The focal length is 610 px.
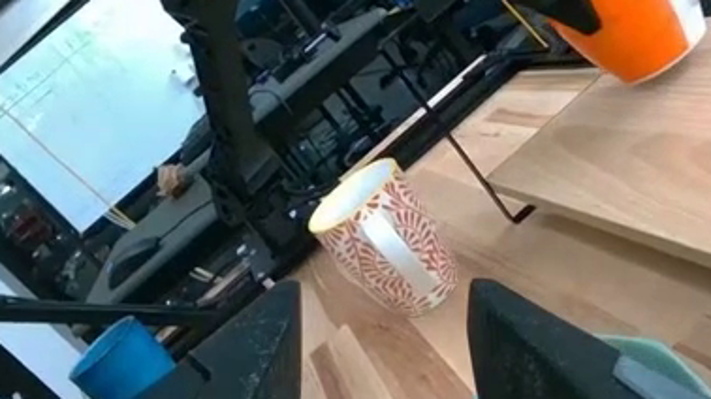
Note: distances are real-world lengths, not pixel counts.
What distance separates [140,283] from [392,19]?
25.59 inches

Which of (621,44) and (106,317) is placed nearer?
(621,44)

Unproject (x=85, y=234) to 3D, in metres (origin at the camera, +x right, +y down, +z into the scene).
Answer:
(-1.539, 0.198, 3.427)

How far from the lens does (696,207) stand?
0.305 metres

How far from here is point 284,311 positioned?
0.293ft

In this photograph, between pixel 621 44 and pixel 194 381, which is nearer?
pixel 194 381

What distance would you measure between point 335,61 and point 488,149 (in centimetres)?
50.8

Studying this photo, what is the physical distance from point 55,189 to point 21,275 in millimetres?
540

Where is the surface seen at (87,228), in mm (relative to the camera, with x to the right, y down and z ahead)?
(-1526, 166, 3422)

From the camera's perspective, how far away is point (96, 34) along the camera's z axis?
3259 mm

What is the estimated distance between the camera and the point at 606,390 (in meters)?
0.067

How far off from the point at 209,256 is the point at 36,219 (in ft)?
9.037

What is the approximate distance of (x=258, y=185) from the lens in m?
0.713

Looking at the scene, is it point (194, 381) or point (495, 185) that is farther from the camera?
point (495, 185)

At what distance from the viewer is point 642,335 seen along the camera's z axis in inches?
12.77

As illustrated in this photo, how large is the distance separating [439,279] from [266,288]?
1.111ft

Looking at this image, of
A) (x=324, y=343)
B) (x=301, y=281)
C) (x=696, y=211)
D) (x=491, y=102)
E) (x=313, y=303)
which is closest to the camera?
(x=696, y=211)

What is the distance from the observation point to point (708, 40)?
0.429 metres

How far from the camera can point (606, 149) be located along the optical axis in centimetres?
40.5

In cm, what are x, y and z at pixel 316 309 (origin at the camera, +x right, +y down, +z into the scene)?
(-4.0, 11.2, 62.1)

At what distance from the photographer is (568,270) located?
41.0 centimetres

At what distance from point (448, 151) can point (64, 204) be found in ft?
10.436

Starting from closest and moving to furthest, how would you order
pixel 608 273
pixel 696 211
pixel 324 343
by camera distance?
pixel 696 211
pixel 608 273
pixel 324 343
